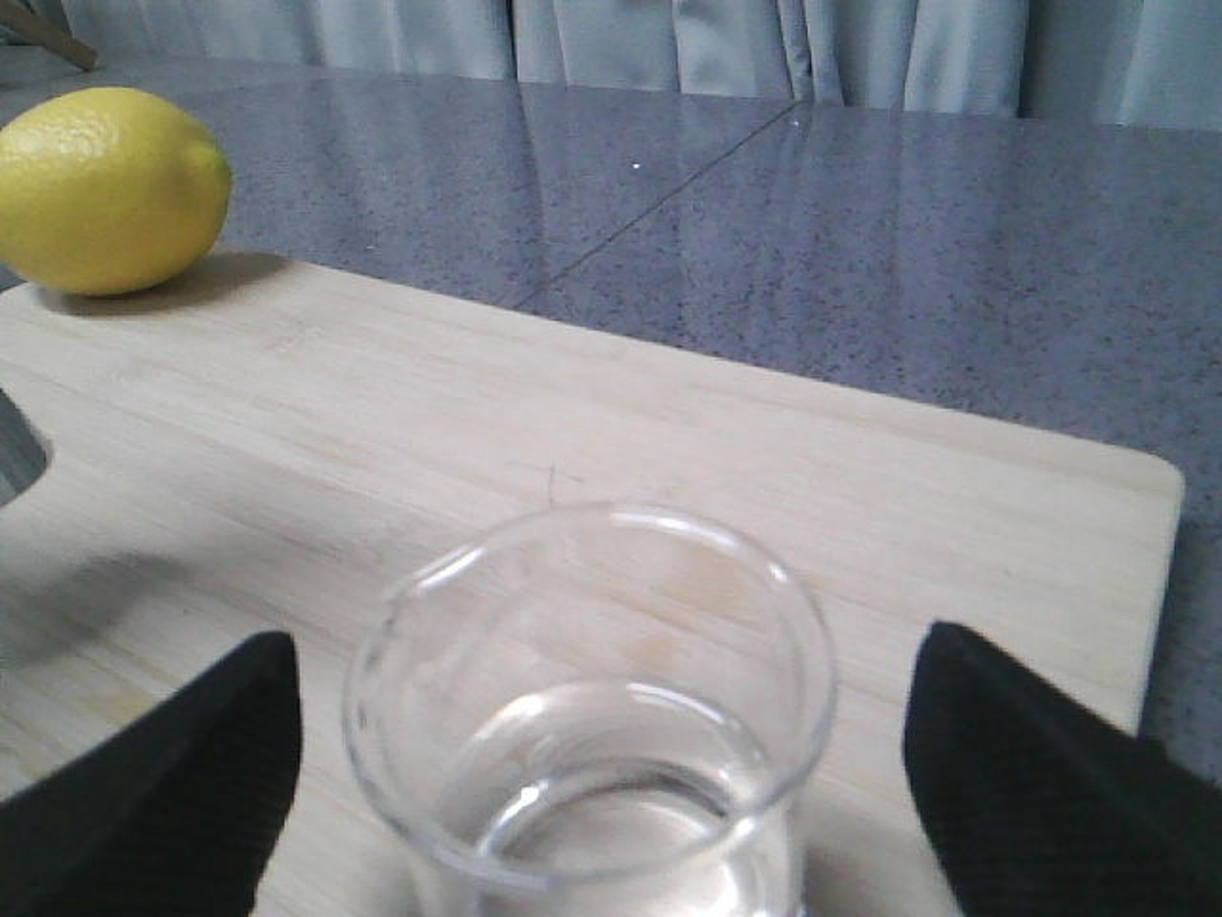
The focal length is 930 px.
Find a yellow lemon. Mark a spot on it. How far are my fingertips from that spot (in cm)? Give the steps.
Where the fingertips would meet: pixel (623, 691), depth ≈ 11.7 cm
Yellow lemon: pixel (117, 180), depth ≈ 29.2 cm
Ahead = object depth - fingertip depth = 29.2 - 11.7 = 17.5 cm
Right of the fingertips ≈ -15.6 cm
Down from the fingertips ≈ -11.1 cm
Total distance = sqrt(ahead^2 + right^2 + down^2) = sqrt(17.5^2 + (-15.6)^2 + (-11.1)^2) = 25.9 cm
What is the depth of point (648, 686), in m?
0.149
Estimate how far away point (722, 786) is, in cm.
14.2
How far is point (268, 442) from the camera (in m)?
0.244
